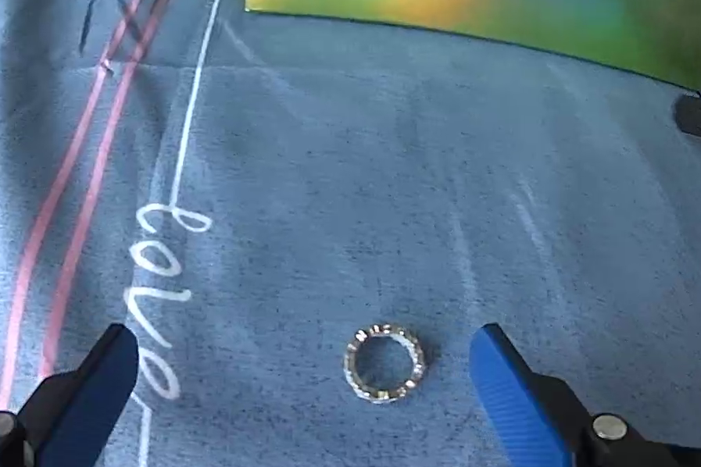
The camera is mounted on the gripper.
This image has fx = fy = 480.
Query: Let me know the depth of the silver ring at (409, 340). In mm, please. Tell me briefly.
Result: The distance from the camera to the silver ring at (409, 340) is 125 millimetres.
